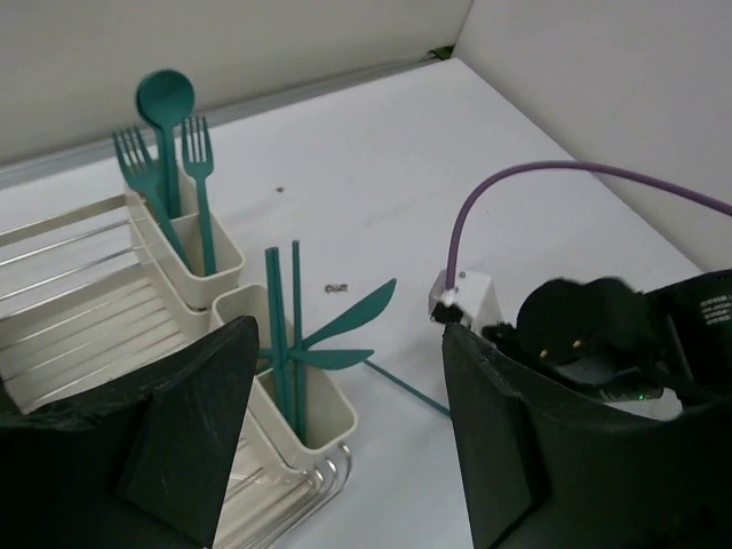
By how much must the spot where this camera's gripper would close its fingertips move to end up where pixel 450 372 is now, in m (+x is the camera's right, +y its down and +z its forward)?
(0.031, 0.011, -0.016)

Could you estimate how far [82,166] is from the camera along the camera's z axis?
55.8 cm

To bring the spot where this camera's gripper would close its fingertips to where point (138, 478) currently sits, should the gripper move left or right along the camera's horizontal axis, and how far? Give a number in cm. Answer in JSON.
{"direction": "left", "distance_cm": 3.2}

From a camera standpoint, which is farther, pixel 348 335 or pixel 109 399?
pixel 348 335

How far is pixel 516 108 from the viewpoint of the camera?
87.5 centimetres

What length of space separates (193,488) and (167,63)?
0.627 meters

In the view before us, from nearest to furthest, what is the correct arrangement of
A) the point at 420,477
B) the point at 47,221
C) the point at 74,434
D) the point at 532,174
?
the point at 74,434
the point at 47,221
the point at 420,477
the point at 532,174

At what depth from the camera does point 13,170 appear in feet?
1.757

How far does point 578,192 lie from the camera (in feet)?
2.530

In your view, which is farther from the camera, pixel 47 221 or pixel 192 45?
pixel 192 45

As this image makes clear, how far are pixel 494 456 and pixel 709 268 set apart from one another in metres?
0.842

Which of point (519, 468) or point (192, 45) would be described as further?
point (192, 45)

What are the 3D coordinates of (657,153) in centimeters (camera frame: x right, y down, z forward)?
(47.1, -20.2, 72.0)

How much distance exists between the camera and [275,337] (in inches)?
11.47

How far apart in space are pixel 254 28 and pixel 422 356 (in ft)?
1.647

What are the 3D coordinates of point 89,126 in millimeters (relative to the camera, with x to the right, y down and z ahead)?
(-363, -200, 583)

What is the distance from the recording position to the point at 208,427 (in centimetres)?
10.6

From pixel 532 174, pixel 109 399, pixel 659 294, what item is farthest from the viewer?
pixel 532 174

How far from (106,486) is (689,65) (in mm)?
835

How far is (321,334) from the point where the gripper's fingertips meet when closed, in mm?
154

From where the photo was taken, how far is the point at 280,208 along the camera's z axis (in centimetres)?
59.8

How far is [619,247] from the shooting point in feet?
2.364

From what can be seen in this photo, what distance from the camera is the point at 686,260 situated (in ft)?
2.443

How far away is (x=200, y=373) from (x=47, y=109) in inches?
23.52

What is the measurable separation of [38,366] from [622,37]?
2.885ft

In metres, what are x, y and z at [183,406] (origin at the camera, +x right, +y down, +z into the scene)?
(-0.037, 0.026, 0.092)

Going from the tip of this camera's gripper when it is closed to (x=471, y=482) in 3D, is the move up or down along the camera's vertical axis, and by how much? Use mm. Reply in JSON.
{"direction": "down", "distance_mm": 32}
